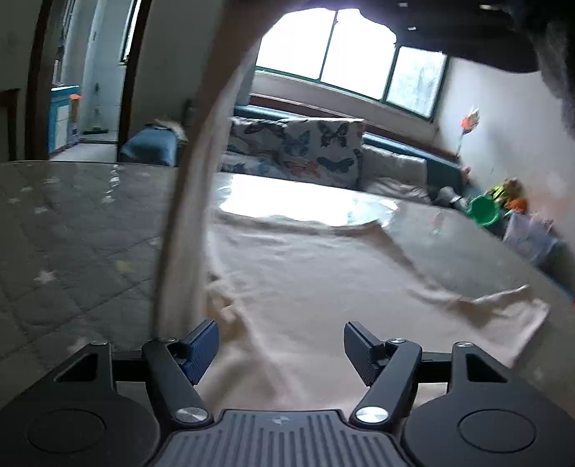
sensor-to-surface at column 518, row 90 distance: 1.98 m
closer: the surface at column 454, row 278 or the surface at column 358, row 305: The surface at column 358, row 305
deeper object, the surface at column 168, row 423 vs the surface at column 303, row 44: The surface at column 303, row 44
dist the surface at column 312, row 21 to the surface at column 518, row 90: 1.96 m
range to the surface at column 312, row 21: 2.41 m
